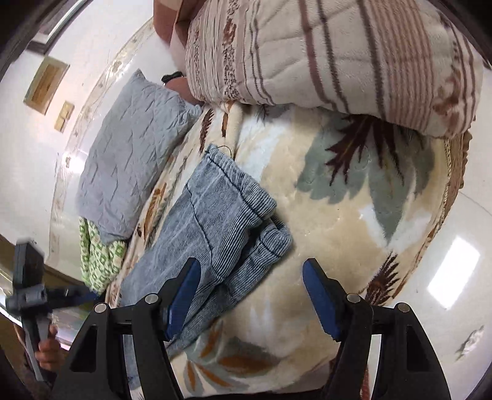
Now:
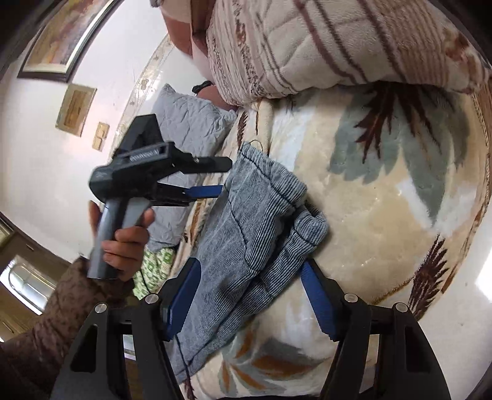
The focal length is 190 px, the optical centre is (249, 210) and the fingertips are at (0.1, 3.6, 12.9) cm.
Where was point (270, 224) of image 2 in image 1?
[239, 236]
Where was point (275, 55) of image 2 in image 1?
[262, 66]
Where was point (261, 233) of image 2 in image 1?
[230, 243]
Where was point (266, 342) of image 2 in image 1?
[230, 341]
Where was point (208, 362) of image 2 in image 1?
[170, 361]
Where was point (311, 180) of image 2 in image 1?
[278, 194]
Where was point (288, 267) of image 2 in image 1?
[253, 274]
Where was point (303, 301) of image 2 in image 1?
[267, 305]
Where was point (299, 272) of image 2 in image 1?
[263, 279]
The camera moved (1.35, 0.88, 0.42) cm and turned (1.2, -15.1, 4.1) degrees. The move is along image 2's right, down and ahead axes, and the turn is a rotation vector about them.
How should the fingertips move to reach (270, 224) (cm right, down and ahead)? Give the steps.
Match in image 1: (239, 236)
Lens distortion: small
Without the rotation = (239, 236) rotated by (-1.2, 15.1, -4.1) degrees = (292, 240)
Parallax in x = 292 - 270 = 22 px
Pixels from centre = 292 - 249 = 43 px
Depth = (focal length * move right - pixels from centre * move ahead) / parallax = (190 * 1.35 - 43 * 0.42) / 22 = (256.5 - 18.06) / 22 = 238.44 / 22 = 10.8 cm
Right of the camera = (x - centre x) * depth / focal length = (270 - 249) * 10.8 / 190 = 1.2 cm
Down from the camera = (y - centre y) * depth / focal length = (224 - 210) * 10.8 / 190 = 0.8 cm
Offset = (right, down, depth) - fingertips = (1.2, 0.8, 10.8) - (0.1, 3.6, 12.9) = (1.1, -2.8, -2.1) cm
Is that point where the fingertips would close? no
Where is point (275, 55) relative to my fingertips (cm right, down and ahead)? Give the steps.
Match in image 1: (262, 66)
Lens distortion: too large to triangulate
Depth ~ 11.9 cm
Right of the camera ~ 2.2 cm
Down from the camera ~ -13.1 cm
Offset = (right, down, depth) - fingertips = (2.2, -13.1, 11.9) - (0.1, 3.6, 12.9) = (2.1, -16.7, -1.0) cm
Is that point where the fingertips would close? no
